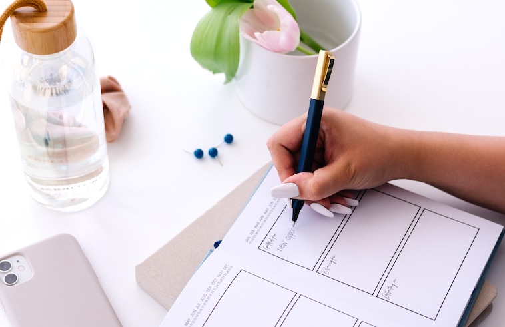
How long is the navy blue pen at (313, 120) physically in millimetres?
132

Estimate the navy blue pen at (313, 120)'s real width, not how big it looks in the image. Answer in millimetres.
9

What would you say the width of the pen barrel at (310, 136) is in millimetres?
11

